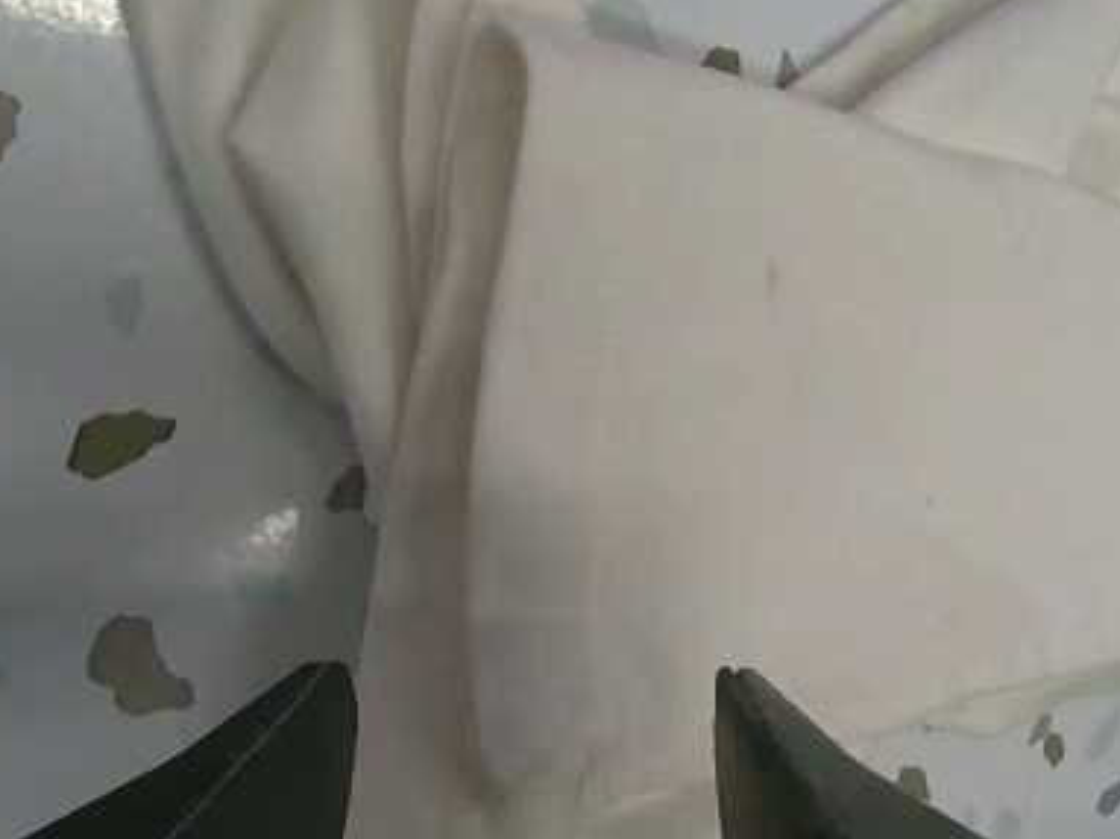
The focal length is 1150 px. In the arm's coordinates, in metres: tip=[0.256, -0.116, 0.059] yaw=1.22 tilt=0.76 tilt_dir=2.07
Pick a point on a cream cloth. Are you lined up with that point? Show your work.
Cream cloth: pixel (989, 374)
Where the gripper would land if lowered straight down: (463, 637)
Offset right in the picture ≈ 0.117 m
Offset up in the picture ≈ 0.026 m
Picture right, in the arm's axes = (cos(yaw), sin(yaw)) = (cos(1.22), sin(1.22)) = (0.344, 0.939)
Picture up, in the arm's axes = (-sin(yaw), cos(yaw)) = (-0.939, 0.344)
Move = offset right × picture right + offset up × picture up = 0.117 × (0.344, 0.939) + 0.026 × (-0.939, 0.344) = (0.016, 0.119) m
Goal = tip + move = (0.256, -0.116) + (0.016, 0.119) = (0.272, 0.003) m
Distance to move = √(0.016² + 0.119²) = 0.120 m
Lined up (within 0.02 m)? 0.120 ≥ 0.02, so no
